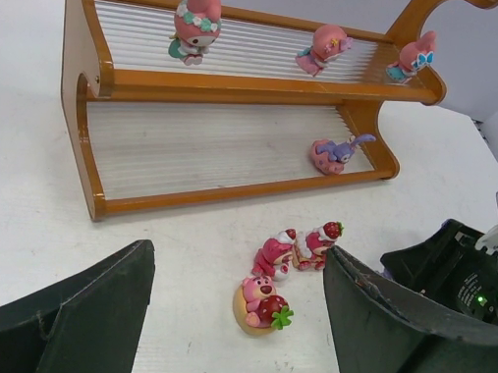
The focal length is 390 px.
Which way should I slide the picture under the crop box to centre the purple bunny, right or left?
Left
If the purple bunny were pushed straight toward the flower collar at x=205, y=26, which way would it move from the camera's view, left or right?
Left
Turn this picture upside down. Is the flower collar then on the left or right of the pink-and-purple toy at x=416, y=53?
Right
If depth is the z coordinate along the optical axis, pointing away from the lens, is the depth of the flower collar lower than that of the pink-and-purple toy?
Yes
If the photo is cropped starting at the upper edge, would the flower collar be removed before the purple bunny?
Yes
